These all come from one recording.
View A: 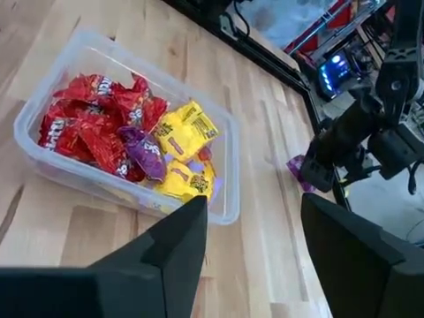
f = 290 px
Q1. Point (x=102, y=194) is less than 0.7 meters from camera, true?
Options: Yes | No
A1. Yes

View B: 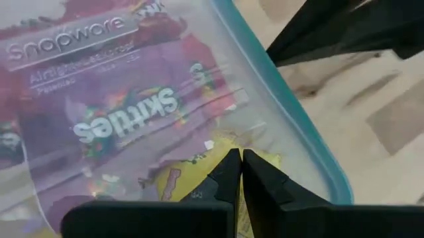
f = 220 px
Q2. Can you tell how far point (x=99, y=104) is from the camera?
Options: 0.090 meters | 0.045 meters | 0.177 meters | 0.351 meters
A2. 0.177 meters

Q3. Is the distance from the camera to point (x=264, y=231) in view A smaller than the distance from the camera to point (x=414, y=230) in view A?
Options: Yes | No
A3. Yes

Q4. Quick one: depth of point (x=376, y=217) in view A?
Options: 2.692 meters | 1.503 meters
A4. 2.692 meters

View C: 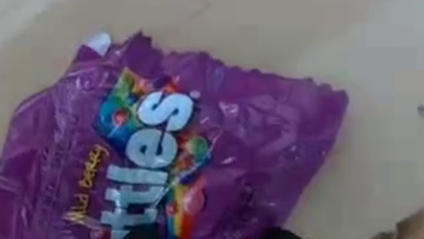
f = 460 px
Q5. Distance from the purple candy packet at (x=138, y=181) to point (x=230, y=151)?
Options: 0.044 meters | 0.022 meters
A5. 0.022 meters

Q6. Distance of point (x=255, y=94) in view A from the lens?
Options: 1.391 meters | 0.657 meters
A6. 0.657 meters

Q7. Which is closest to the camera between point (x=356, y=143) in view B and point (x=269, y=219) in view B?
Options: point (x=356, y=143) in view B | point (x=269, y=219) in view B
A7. point (x=269, y=219) in view B

